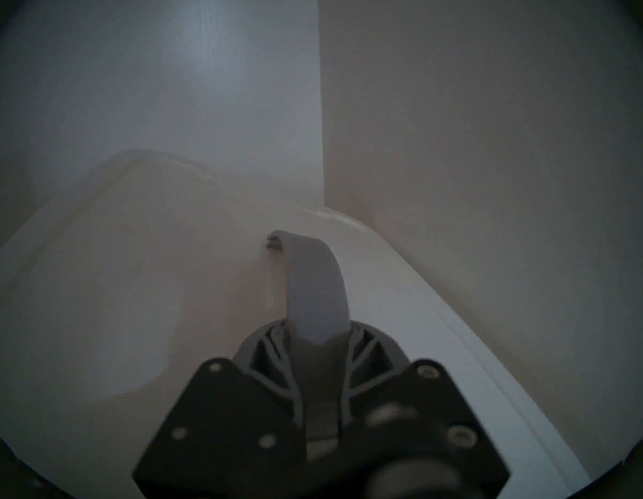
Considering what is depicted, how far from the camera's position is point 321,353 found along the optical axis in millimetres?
105

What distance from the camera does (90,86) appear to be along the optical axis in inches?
11.41

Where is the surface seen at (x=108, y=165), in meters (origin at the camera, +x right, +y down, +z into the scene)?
(-0.312, -0.121, 0.340)

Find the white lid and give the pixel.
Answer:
(97, 277)

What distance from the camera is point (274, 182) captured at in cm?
43.9

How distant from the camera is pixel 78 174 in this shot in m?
0.33

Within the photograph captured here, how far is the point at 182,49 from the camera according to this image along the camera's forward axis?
1.046ft

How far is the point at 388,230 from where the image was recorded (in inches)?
12.15

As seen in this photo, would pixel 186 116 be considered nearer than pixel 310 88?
Yes

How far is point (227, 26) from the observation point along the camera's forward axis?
1.071 feet

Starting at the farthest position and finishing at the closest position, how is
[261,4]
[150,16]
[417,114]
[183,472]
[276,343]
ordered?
[261,4], [150,16], [417,114], [276,343], [183,472]

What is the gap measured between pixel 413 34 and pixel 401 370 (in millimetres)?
264

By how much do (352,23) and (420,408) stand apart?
389 millimetres

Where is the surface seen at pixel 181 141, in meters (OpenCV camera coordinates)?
(-0.209, -0.159, 0.366)

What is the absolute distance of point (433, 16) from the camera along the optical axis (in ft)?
0.57

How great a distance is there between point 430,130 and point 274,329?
20.7 cm

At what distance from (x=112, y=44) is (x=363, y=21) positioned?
34.4 centimetres
